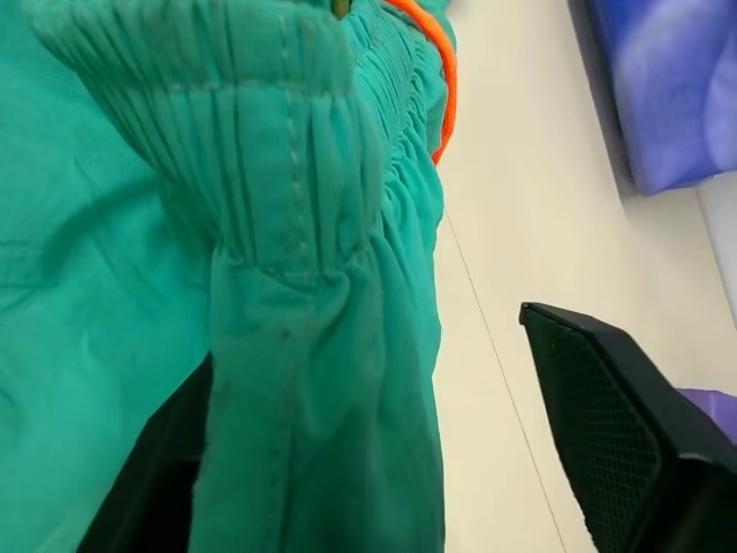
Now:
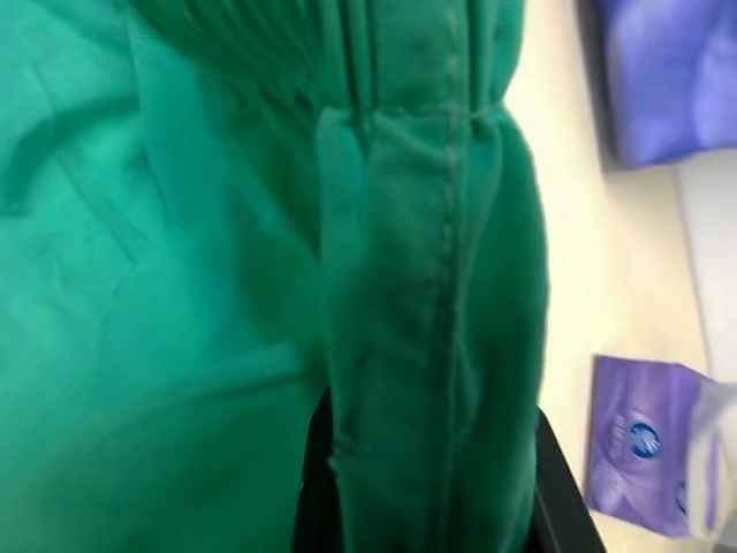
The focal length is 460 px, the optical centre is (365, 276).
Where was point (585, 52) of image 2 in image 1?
[593, 86]
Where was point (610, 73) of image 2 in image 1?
[620, 105]
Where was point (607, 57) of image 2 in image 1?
[615, 90]
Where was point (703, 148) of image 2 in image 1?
[719, 171]
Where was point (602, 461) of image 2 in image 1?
hidden
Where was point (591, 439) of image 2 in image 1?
hidden
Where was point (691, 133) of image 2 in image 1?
[706, 157]
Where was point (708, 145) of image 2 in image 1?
[724, 168]
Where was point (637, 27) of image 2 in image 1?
[642, 61]
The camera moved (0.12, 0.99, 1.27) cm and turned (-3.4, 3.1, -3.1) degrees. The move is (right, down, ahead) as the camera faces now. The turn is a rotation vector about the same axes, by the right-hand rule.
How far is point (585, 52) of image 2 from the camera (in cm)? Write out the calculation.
Same point in image 1: (593, 86)
Lens distortion: small
Without the rotation = (593, 86) rotated by (3.4, -3.1, 3.1) degrees = (579, 71)
Shift in y = 71 - 52 = 19 px
Pixels from centre = 71 - 276 = -205 px
Depth = (focal length * move down - pixels from centre * move ahead) / shift = (460 * 0.99 - (-205) * 1.27) / 19 = (455.4 - (-260.35)) / 19 = 715.75 / 19 = 37.7 cm
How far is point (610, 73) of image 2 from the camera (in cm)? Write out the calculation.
Same point in image 1: (620, 105)
Lens distortion: small
Without the rotation = (620, 105) rotated by (3.4, -3.1, 3.1) degrees = (603, 92)
Shift in y = 92 - 73 = 19 px
Pixels from centre = 92 - 276 = -184 px
Depth = (focal length * move down - pixels from centre * move ahead) / shift = (460 * 0.99 - (-184) * 1.27) / 19 = (455.4 - (-233.68)) / 19 = 689.08 / 19 = 36.3 cm
